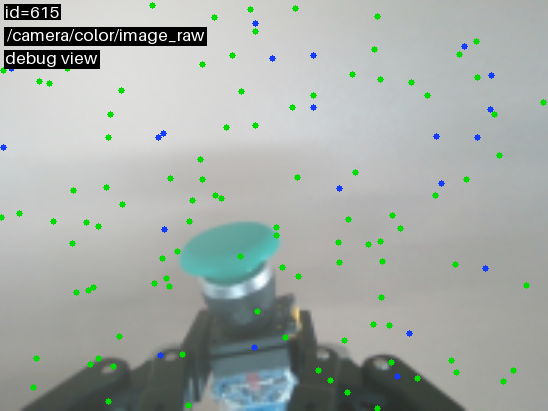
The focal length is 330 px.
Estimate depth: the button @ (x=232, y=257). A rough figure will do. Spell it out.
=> five inches
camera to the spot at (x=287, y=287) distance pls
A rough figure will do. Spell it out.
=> nine inches
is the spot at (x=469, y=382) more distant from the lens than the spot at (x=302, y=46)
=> yes
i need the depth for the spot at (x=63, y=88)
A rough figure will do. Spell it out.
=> eight inches
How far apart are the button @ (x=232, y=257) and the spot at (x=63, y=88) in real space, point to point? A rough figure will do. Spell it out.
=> seven inches
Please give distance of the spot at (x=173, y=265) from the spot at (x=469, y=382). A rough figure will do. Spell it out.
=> ten inches
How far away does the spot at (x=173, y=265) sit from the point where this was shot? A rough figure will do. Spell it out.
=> nine inches
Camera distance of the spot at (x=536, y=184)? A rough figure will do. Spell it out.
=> nine inches
